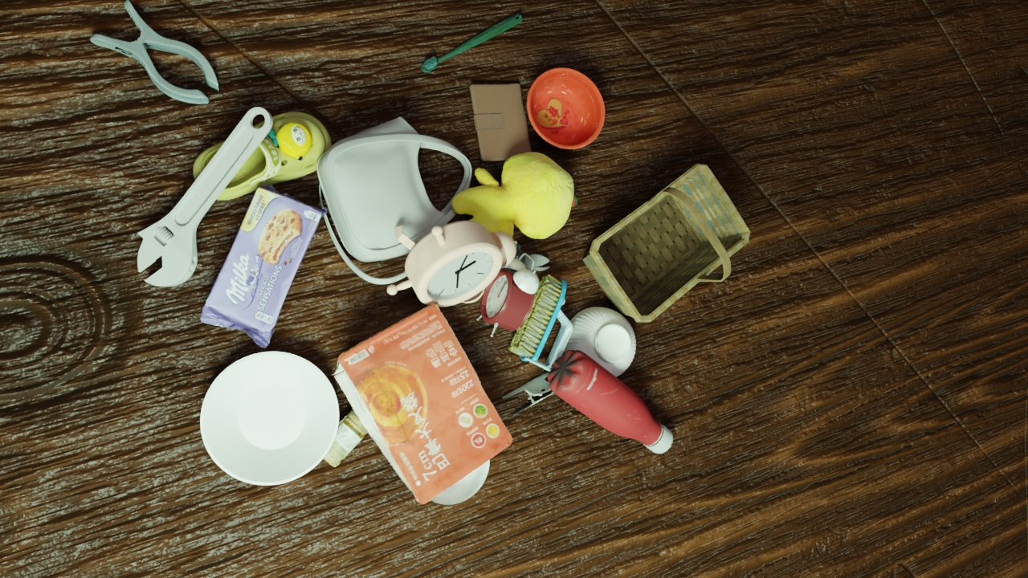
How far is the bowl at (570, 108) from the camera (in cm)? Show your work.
Edge pixels: (565, 67), (565, 149)
Real size across the view ~ 12.9 cm
Size in pixels = 149 - 67 = 82 px
Focal length ~ 740 px
Distance = focal length * real size / size in pixels = 740 * 12.9 / 82 = 116.4 cm
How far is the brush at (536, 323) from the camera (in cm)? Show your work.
Edge pixels: (565, 280), (524, 361)
Real size across the view ~ 13.7 cm
Size in pixels = sqrt((565 - 524)**2 + (361 - 280)**2) = 91 px
Distance = focal length * real size / size in pixels = 740 * 13.7 / 91 = 111.4 cm
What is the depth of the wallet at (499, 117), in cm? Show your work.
Edge pixels: (491, 84), (503, 160)
Real size across the view ~ 12.0 cm
Size in pixels = sqrt((503 - 491)**2 + (160 - 84)**2) = 77 px
Distance = focal length * real size / size in pixels = 740 * 12.0 / 77 = 115.3 cm
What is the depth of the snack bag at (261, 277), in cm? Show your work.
Edge pixels: (289, 197), (234, 328)
Real size across the view ~ 19.4 cm
Size in pixels = sqrt((289 - 234)**2 + (328 - 197)**2) = 142 px
Distance = focal length * real size / size in pixels = 740 * 19.4 / 142 = 101.1 cm
